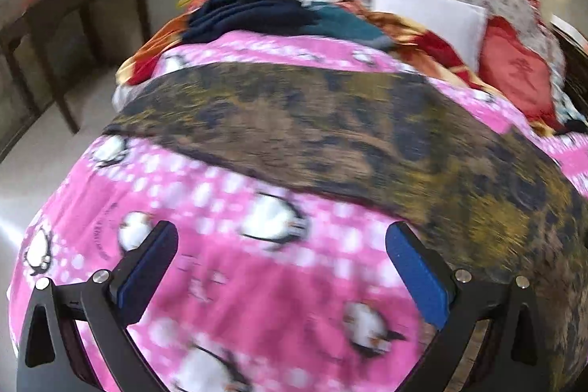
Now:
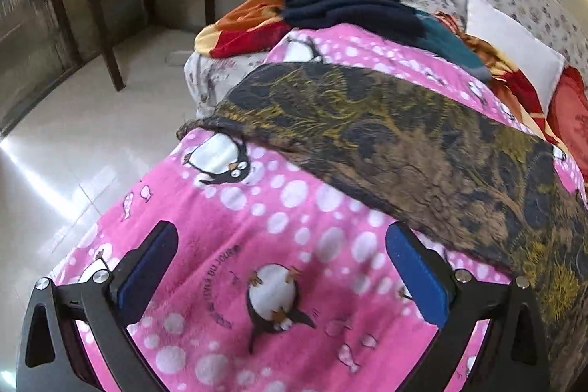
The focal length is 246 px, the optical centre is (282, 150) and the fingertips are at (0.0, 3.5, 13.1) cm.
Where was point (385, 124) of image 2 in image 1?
[229, 101]
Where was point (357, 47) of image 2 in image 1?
[218, 48]
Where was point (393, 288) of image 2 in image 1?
[233, 228]
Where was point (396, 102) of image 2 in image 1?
[237, 82]
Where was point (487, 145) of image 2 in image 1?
[335, 94]
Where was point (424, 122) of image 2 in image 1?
[266, 91]
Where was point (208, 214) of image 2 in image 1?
[99, 186]
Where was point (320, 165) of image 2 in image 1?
[167, 139]
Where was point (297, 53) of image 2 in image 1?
[171, 66]
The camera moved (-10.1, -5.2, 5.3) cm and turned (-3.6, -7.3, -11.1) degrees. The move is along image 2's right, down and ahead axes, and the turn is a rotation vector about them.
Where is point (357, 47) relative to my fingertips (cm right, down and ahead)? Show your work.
Match in image 1: (218, 48)
Lens distortion: too large to triangulate
Depth ≈ 23.4 cm
Right of the camera ≈ 7.8 cm
Down from the camera ≈ -10.8 cm
From the fingertips = (right, down, depth) − fingertips = (7.8, -10.8, 23.4) − (0.0, 3.5, 13.1) = (7.8, -14.3, 10.3) cm
Between the fingers? no
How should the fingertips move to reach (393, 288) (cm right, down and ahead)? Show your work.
Match in image 1: (233, 228)
Lens distortion: too large to triangulate
Depth ≈ 13.7 cm
Right of the camera ≈ 7.6 cm
Down from the camera ≈ 9.5 cm
From the fingertips = (right, down, depth) − fingertips = (7.6, 9.5, 13.7) − (0.0, 3.5, 13.1) = (7.6, 6.0, 0.6) cm
Between the fingers? no
